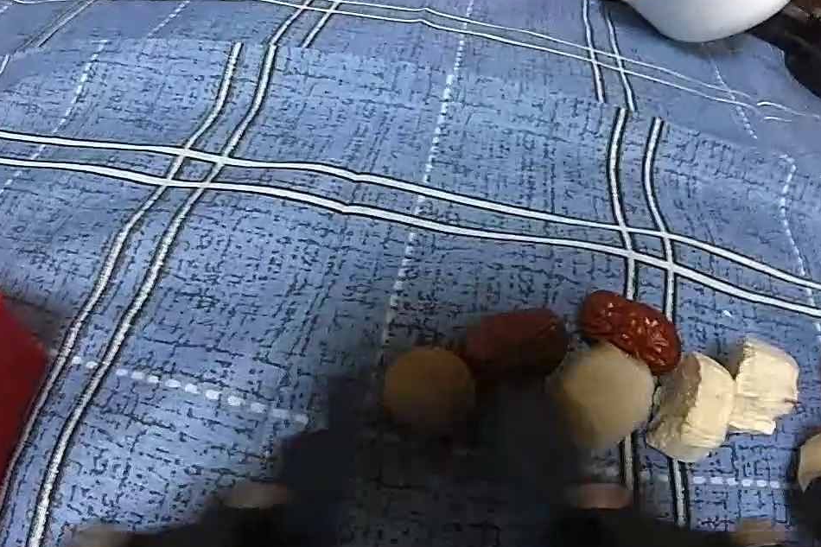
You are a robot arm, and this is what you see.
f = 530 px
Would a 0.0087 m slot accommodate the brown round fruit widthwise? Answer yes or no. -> no
